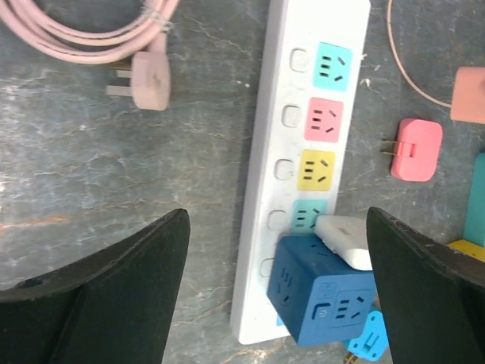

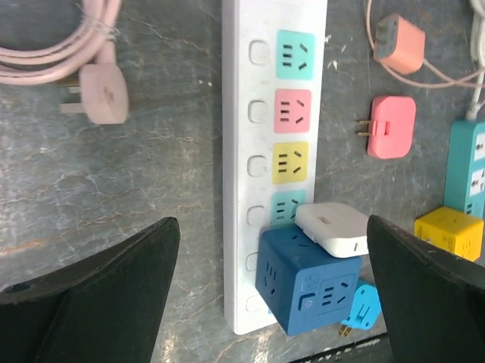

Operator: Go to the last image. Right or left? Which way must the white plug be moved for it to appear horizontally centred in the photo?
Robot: right
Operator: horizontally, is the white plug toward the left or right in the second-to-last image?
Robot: right
